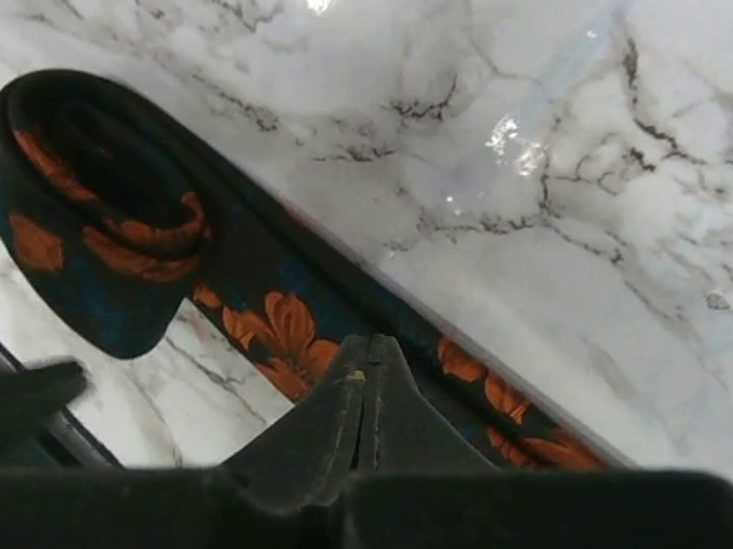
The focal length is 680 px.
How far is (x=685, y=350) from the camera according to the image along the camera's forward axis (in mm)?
160

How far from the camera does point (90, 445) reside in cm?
29.9

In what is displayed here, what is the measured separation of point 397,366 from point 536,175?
6.5 cm

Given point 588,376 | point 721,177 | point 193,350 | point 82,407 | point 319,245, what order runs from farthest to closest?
point 82,407, point 193,350, point 319,245, point 588,376, point 721,177

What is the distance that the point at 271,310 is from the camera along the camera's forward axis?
0.654ft

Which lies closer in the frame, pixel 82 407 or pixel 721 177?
pixel 721 177

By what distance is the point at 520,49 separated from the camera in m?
0.153

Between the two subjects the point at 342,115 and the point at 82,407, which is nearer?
the point at 342,115

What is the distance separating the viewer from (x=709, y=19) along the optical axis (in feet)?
0.436

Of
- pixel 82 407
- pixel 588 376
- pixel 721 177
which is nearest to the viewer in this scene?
pixel 721 177

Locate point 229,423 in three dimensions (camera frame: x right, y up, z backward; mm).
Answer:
(-49, -53, -247)

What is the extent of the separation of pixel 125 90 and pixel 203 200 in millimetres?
43

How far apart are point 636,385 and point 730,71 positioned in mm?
78

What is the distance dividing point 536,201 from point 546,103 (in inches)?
0.94

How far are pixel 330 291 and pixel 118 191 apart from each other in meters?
0.066

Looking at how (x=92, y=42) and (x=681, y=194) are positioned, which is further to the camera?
(x=92, y=42)

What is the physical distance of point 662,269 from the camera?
0.509ft

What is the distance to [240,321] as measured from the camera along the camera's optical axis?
0.687 ft

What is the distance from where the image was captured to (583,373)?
0.174 meters

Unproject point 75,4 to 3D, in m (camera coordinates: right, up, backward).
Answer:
(-0.090, 0.083, -0.211)

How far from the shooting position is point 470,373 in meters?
0.184

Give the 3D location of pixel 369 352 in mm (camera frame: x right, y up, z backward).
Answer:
(1, -15, -134)

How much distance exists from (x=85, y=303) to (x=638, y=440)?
0.154m
